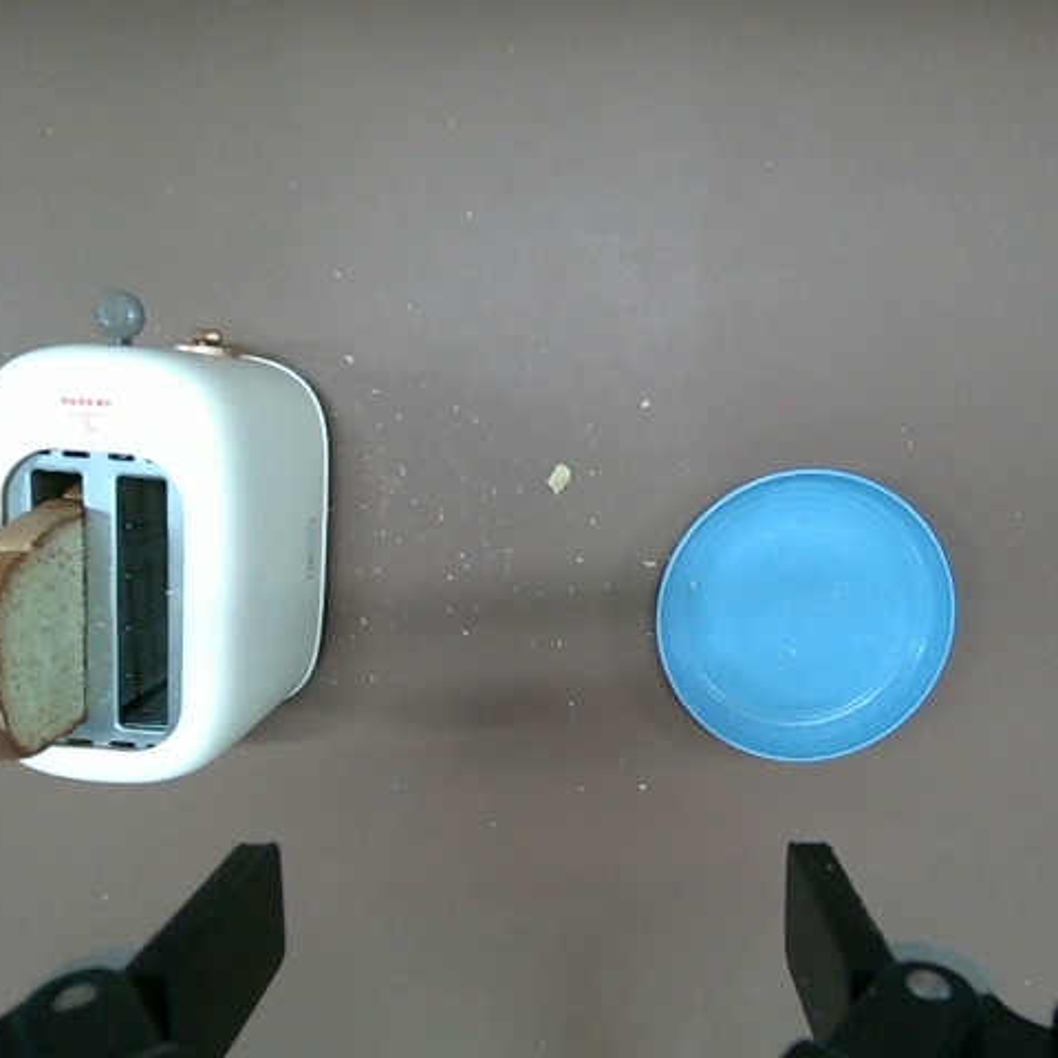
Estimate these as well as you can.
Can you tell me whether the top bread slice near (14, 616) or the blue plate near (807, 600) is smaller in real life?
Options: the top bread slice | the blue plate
the top bread slice
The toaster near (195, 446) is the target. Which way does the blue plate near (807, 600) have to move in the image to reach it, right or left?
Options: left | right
left
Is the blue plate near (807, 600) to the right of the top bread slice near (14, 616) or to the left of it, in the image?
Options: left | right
right
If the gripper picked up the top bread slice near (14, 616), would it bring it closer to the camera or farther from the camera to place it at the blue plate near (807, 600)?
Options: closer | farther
farther
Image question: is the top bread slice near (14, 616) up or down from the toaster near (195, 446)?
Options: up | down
down
